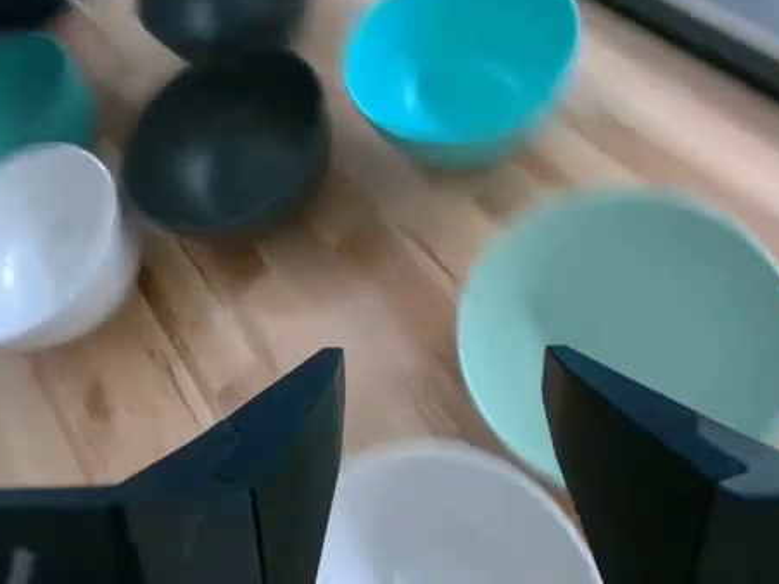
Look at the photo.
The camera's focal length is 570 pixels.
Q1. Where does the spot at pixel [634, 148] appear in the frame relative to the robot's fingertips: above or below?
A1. In the frame, the spot at pixel [634, 148] is above the robot's fingertips.

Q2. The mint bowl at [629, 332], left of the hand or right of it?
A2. Hmm, right.

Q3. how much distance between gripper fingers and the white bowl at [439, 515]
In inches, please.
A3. 8.1 inches.

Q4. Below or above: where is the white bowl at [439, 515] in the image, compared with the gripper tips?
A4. The white bowl at [439, 515] appears below the gripper tips in the image.

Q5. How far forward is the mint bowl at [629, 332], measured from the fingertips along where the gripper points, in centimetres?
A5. Around 19.5 centimetres to go.

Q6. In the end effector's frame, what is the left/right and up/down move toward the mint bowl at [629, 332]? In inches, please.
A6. Move 4.8 inches to the right and 3.5 inches down.

